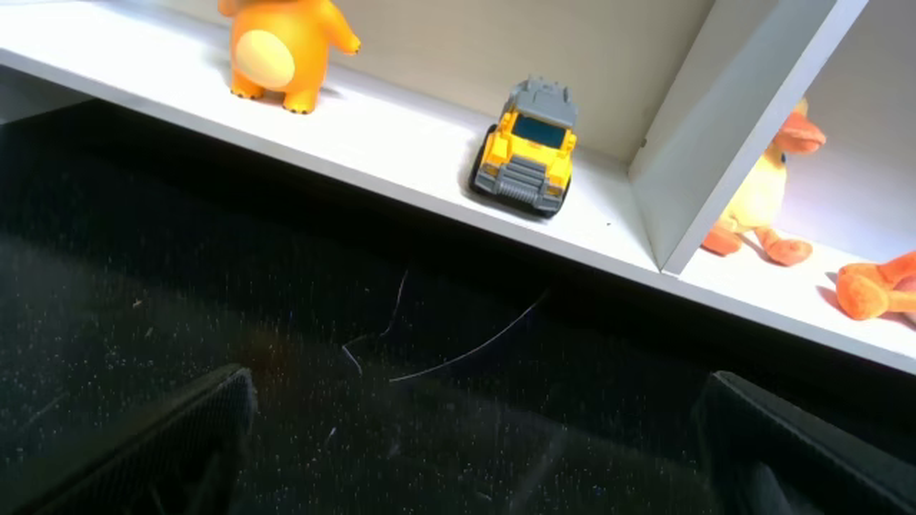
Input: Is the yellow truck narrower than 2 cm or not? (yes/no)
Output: no
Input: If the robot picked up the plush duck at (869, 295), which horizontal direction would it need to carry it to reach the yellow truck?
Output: left
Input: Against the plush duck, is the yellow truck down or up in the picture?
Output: up
